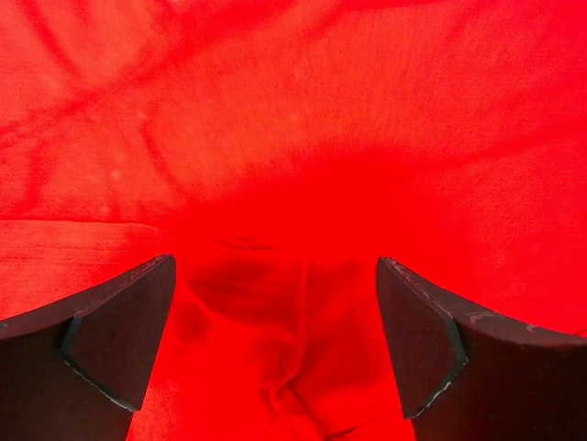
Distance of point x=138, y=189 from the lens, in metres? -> Maybe 0.175 metres.
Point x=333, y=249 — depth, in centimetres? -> 18.3 centimetres.
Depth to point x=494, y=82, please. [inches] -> Roughly 6.8 inches from the viewpoint.
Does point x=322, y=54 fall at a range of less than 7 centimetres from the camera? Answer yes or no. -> no
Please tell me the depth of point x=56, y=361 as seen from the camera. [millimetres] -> Somewhere near 75 millimetres.
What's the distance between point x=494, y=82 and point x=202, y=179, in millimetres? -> That's roughly 150 millimetres.
